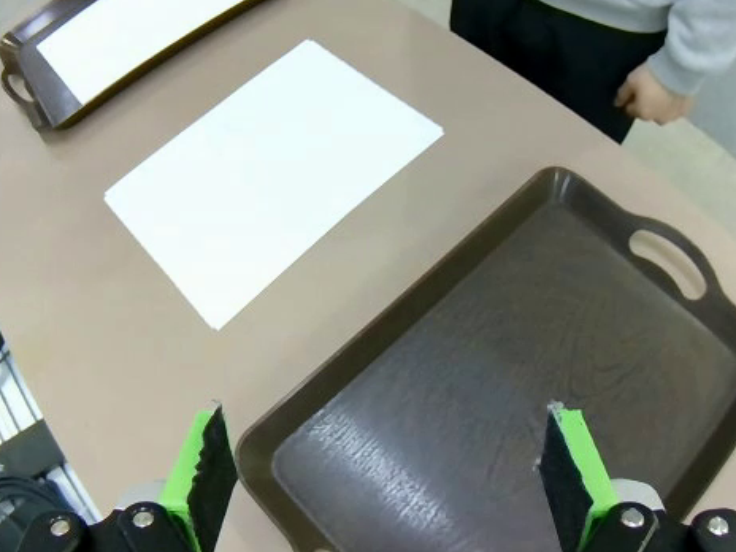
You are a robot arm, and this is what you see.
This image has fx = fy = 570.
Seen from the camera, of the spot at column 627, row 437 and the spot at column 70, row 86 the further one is the spot at column 70, row 86.
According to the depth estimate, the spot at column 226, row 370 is 474 mm from the camera.
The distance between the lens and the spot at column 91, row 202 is 562 mm.
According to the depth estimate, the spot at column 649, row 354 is 443 mm from the camera.
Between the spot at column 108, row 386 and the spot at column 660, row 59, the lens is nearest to the spot at column 108, row 386.
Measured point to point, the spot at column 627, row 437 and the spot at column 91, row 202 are 564 mm apart.
